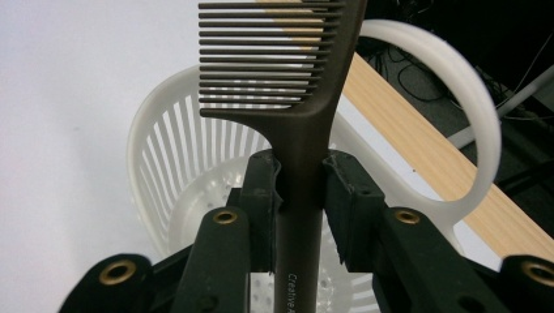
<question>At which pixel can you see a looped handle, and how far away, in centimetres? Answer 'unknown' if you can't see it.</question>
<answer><480, 123>, 8.2 centimeters</answer>
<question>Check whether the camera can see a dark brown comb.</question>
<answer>Yep</answer>
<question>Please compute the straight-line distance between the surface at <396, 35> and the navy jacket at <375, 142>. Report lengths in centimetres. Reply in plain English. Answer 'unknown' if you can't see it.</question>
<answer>unknown</answer>
